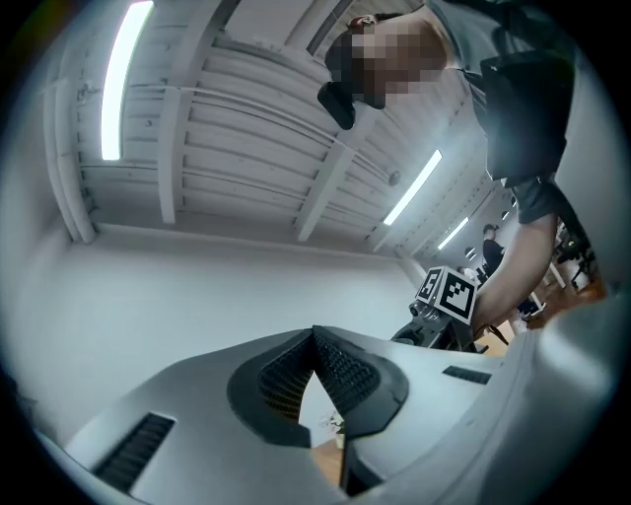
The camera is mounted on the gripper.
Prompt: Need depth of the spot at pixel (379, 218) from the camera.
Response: 2296 millimeters.

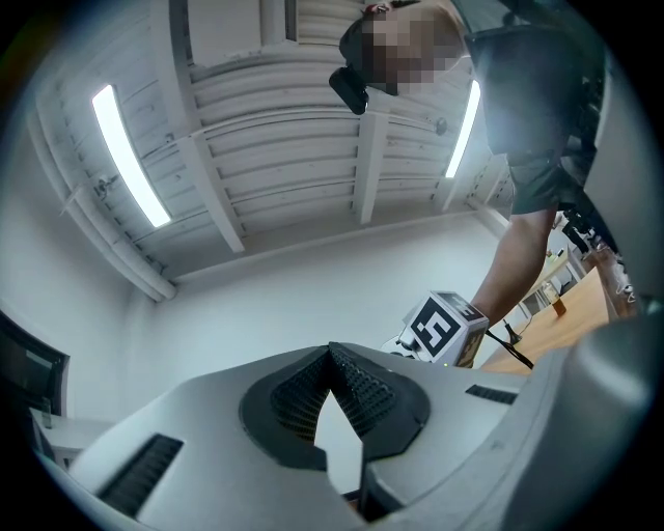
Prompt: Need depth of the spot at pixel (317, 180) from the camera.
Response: 1463 millimeters.

